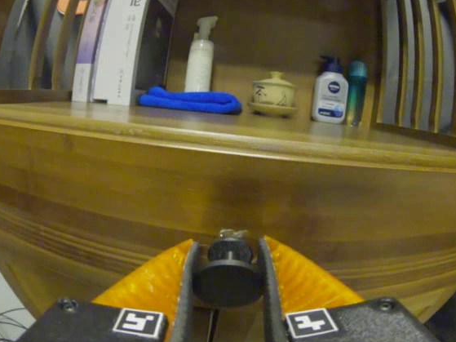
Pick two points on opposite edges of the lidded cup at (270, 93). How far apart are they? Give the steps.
True size ≈ 7.0 cm
Edge pixels: (252, 91), (295, 96)
Apparent size = sqrt((295 - 252)^2 + (96 - 91)^2) = 43 px
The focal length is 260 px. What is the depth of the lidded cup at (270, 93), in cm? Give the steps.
Depth = focal length * true size / apparent size = 260 * 7.0 / 43 = 42.3 cm
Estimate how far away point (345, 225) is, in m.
0.141
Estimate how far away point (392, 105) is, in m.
0.411
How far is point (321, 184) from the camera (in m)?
0.138
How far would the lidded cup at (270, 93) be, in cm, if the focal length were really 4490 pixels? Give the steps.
Depth = focal length * true size / apparent size = 4490 * 7.0 / 43 = 730.9 cm
